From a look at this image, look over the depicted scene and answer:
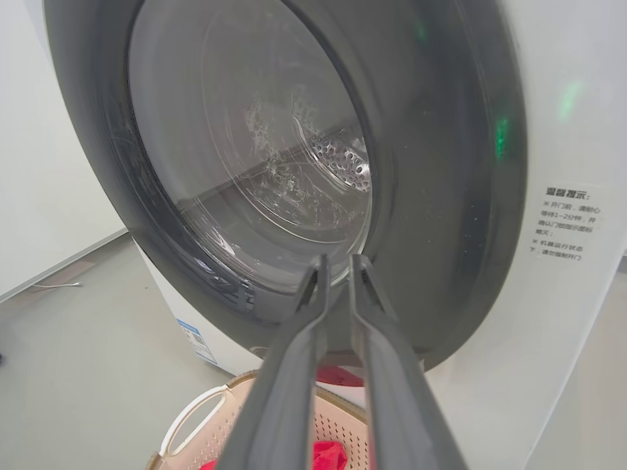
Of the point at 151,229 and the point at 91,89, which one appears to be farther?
the point at 151,229

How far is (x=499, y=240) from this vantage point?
15.6cm

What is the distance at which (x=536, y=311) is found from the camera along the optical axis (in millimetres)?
197

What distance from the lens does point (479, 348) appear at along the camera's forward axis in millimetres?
237

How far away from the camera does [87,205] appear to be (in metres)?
0.964

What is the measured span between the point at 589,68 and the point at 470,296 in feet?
0.397

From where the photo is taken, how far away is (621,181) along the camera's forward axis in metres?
0.141

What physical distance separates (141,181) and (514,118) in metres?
0.379

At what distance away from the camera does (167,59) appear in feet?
0.975

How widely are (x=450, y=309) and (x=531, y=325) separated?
6.5 centimetres

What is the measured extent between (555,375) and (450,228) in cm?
14.6

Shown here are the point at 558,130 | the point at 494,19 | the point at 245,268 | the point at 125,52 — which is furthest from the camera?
the point at 245,268

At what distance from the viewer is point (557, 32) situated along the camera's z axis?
0.129m

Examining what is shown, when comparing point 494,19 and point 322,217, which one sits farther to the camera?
point 322,217

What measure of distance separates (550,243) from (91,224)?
3.774ft

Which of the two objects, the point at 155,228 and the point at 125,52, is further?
the point at 155,228

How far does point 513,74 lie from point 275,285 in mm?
290

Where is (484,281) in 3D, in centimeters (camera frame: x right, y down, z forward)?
(9.2, 2.5, 17.0)

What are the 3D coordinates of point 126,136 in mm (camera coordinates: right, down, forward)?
(-205, -108, 353)

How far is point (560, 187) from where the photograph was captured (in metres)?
0.157

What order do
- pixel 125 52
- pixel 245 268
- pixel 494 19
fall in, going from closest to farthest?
1. pixel 494 19
2. pixel 125 52
3. pixel 245 268

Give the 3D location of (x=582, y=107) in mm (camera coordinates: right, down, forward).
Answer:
(121, -58, 136)

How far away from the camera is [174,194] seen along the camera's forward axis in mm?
388
